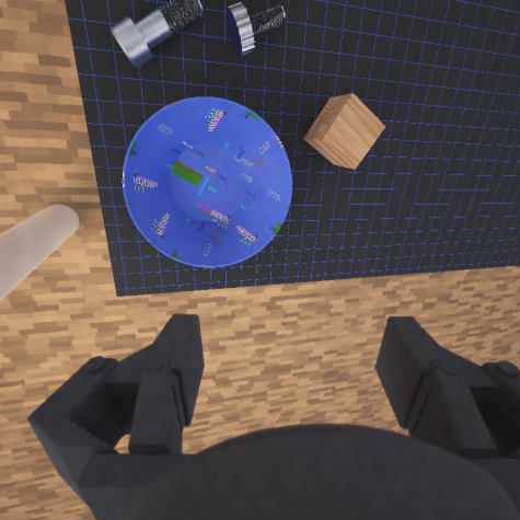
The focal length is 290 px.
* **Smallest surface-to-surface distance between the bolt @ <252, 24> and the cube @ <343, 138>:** 0.07 metres
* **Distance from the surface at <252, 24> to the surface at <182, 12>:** 0.05 metres
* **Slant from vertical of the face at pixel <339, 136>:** 90°
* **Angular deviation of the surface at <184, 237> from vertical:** 41°
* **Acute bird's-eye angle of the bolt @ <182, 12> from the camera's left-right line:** 30°
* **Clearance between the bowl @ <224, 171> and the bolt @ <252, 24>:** 0.04 metres
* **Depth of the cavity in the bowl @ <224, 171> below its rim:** 0.04 metres
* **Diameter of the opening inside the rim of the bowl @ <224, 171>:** 0.13 metres
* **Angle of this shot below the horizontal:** 63°
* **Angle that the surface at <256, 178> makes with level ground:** 47°
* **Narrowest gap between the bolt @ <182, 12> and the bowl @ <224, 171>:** 0.04 metres
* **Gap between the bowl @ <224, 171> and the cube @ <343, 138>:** 0.03 metres
